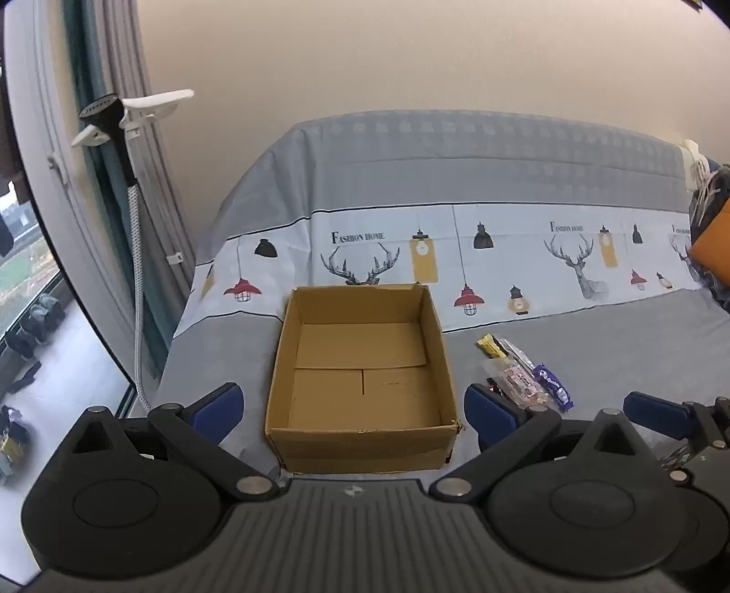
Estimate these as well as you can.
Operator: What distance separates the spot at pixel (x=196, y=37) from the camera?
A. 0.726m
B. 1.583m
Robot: A. 0.726m
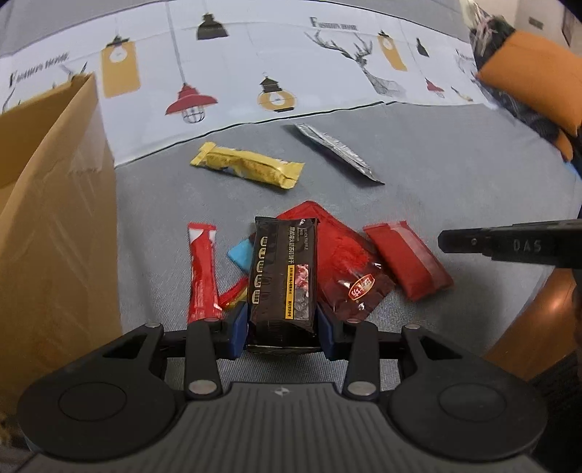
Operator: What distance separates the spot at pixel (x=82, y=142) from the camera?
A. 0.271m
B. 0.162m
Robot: B. 0.162m
